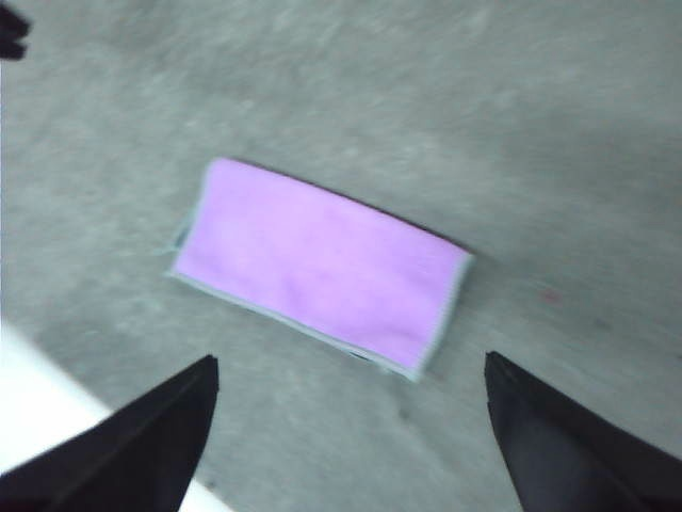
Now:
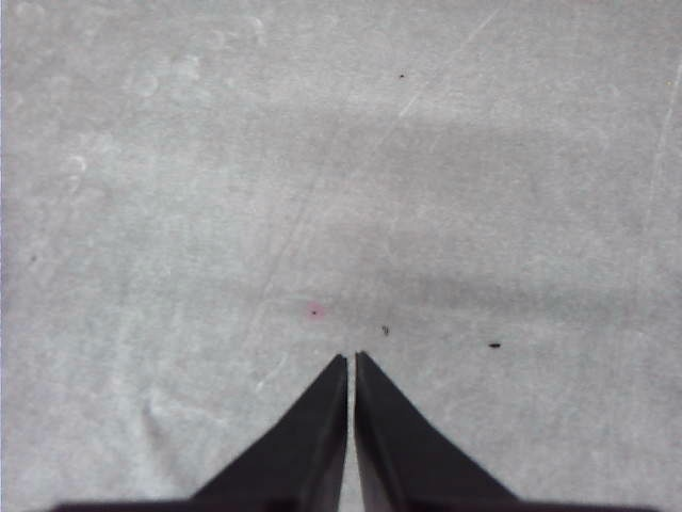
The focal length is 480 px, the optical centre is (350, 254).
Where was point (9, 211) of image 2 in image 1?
[355, 172]
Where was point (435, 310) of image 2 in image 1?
[651, 324]
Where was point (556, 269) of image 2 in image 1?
out of view
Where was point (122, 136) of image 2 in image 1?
[440, 137]
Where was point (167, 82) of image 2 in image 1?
[482, 104]
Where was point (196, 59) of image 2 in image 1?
[507, 90]
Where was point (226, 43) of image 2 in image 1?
[534, 82]
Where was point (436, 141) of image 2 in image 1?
out of view
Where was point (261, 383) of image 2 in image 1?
[501, 333]
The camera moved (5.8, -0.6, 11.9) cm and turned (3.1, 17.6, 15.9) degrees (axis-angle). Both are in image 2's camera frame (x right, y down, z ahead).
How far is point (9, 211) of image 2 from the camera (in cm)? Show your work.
Match in image 1: (355, 172)
Lens distortion: small
With the camera's turn undone = (355, 172) rotated by (-3.1, -17.6, -15.9) degrees = (185, 218)
Disparity in x = 185 - 9 = 176 px
Pixels from centre = 185 - 350 = -165 px
Depth = (focal length * move right - pixels from centre * move ahead) / disparity = (480 * 5.8 - (-165) * 11.9) / 176 = (2784 - (-1963.5)) / 176 = 4747.5 / 176 = 27.0 cm
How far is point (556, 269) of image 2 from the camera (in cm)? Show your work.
Match in image 1: out of view, so can't triangulate
Estimated depth ≈ 24.0 cm
